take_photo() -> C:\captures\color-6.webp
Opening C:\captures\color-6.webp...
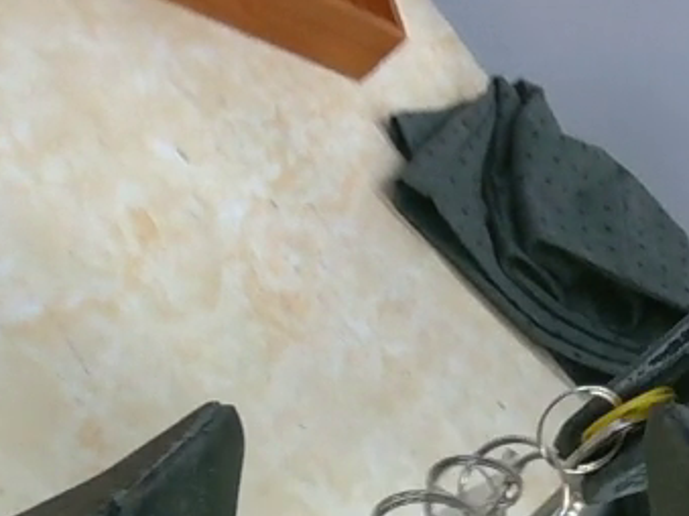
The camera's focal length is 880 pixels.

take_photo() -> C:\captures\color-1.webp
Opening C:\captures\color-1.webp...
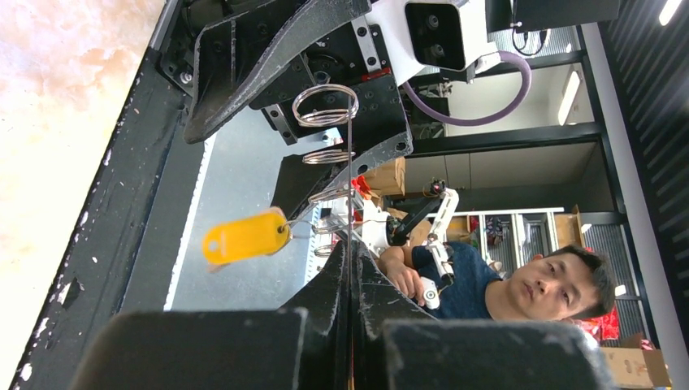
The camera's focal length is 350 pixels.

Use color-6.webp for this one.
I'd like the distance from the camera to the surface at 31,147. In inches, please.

16.1 in

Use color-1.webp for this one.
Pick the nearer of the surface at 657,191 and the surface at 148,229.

the surface at 148,229

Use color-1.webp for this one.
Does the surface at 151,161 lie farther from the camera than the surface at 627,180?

no

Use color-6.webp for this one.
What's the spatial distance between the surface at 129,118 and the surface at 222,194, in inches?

2.3 in

